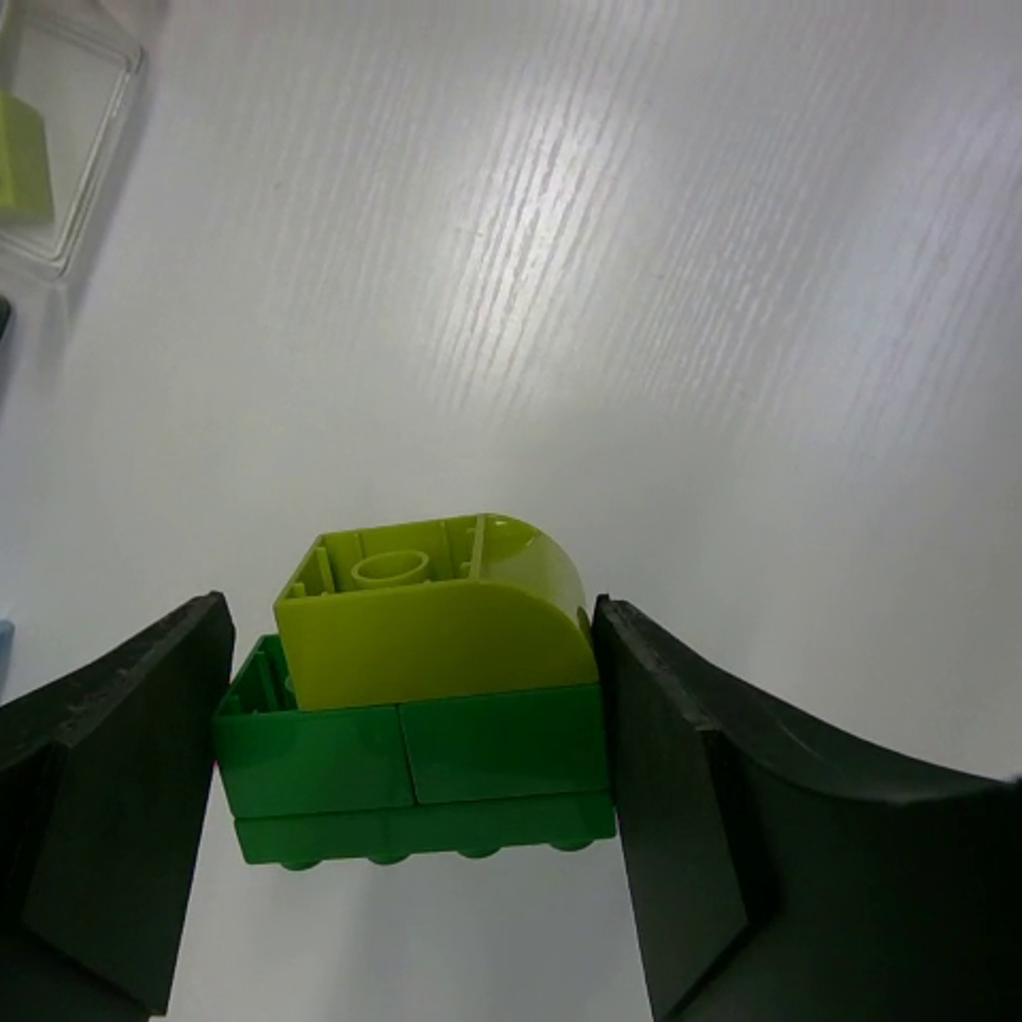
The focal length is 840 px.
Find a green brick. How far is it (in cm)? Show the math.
Location: (518, 744)
Opposite edges: (408, 753), (603, 737)
Span in pixels = √((603 - 408)² + (753 - 737)²) = 196 px
Actual span ≈ 3.0 cm
Depth = focal length · actual span / span in pixels = 840 · 3.0 / 196 = 12.9 cm
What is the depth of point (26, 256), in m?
0.249
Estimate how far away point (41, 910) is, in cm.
7.8
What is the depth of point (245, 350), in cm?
24.6
